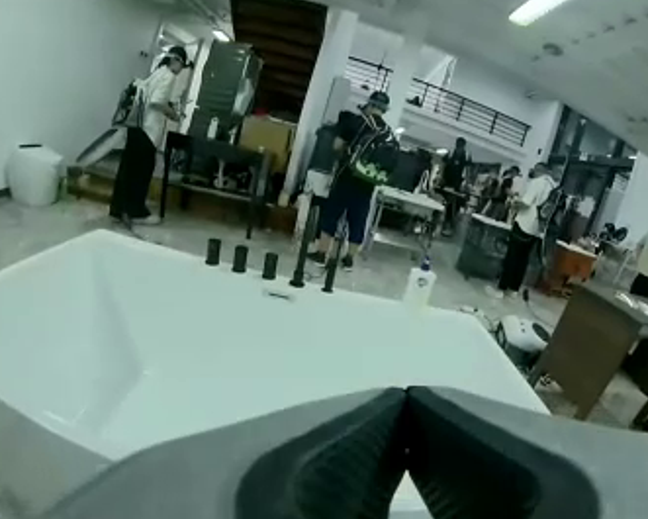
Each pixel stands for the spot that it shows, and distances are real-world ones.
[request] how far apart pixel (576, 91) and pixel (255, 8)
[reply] Around 4347 mm, point to point.
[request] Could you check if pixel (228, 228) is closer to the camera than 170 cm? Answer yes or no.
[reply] no
